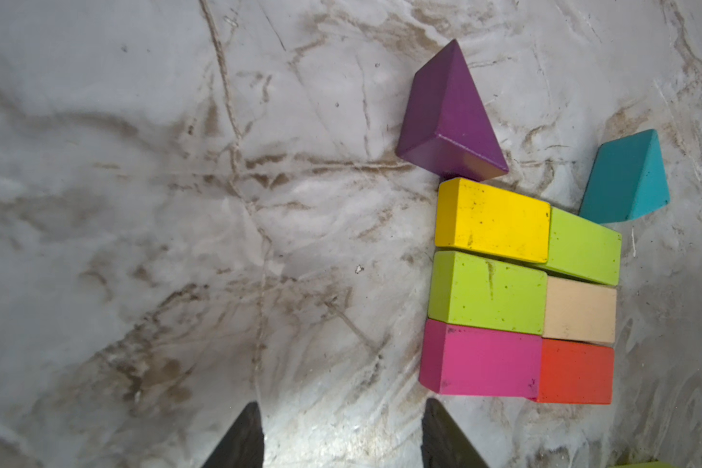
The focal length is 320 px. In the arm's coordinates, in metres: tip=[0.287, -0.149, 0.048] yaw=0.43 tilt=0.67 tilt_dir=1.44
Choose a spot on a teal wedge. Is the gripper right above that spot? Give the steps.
Teal wedge: pixel (629, 180)
Spot straight below the gripper: (304, 374)
Error right in the picture ≈ 0.179 m
Error up in the picture ≈ 0.085 m
Picture right, in the arm's axes = (cos(yaw), sin(yaw)) = (cos(0.43), sin(0.43)) = (0.909, 0.417)
Picture up, in the arm's axes = (-sin(yaw), cos(yaw)) = (-0.417, 0.909)
Move = error right × picture right + error up × picture up = 0.179 × (0.909, 0.417) + 0.085 × (-0.417, 0.909) = (0.127, 0.152) m
New position = tip + move = (0.287, -0.149) + (0.127, 0.152) = (0.414, 0.003) m
Distance to move = √(0.127² + 0.152²) = 0.198 m
Lined up (within 0.02 m)? 0.198 ≥ 0.02, so no
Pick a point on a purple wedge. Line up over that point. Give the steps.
Purple wedge: pixel (448, 114)
Spot straight below the gripper: (304, 374)
Error right in the picture ≈ 0.047 m
Error up in the picture ≈ 0.096 m
Picture right, in the arm's axes = (cos(yaw), sin(yaw)) = (cos(0.43), sin(0.43)) = (0.909, 0.417)
Picture up, in the arm's axes = (-sin(yaw), cos(yaw)) = (-0.417, 0.909)
Move = error right × picture right + error up × picture up = 0.047 × (0.909, 0.417) + 0.096 × (-0.417, 0.909) = (0.003, 0.107) m
New position = tip + move = (0.287, -0.149) + (0.003, 0.107) = (0.290, -0.042) m
Distance to move = √(0.003² + 0.107²) = 0.107 m
Lined up before the move (within 0.02 m)? 0.107 ≥ 0.02, so no
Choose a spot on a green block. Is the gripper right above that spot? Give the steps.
Green block: pixel (519, 293)
Spot straight below the gripper: (304, 374)
Error right in the picture ≈ 0.102 m
Error up in the picture ≈ 0.028 m
Picture right, in the arm's axes = (cos(yaw), sin(yaw)) = (cos(0.43), sin(0.43)) = (0.909, 0.417)
Picture up, in the arm's axes = (-sin(yaw), cos(yaw)) = (-0.417, 0.909)
Move = error right × picture right + error up × picture up = 0.102 × (0.909, 0.417) + 0.028 × (-0.417, 0.909) = (0.081, 0.068) m
New position = tip + move = (0.287, -0.149) + (0.081, 0.068) = (0.368, -0.081) m
Distance to move = √(0.081² + 0.068²) = 0.106 m
Lined up (within 0.02 m)? 0.106 ≥ 0.02, so no
